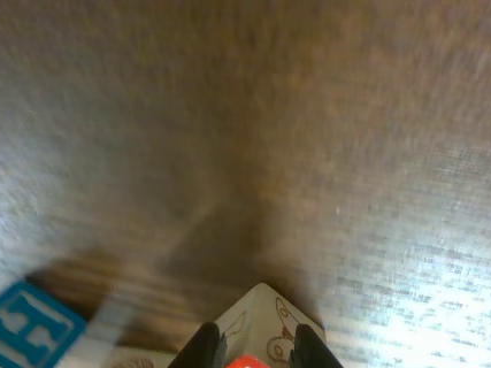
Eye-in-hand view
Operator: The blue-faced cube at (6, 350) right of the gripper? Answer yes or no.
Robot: no
